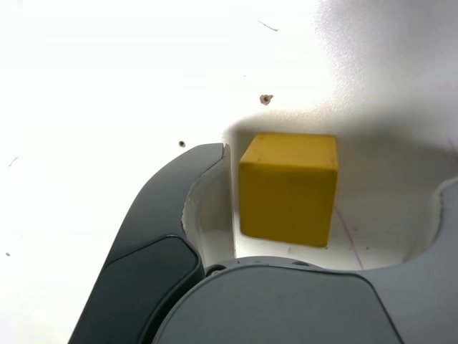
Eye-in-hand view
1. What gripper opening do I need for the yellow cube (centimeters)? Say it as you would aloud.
four centimetres
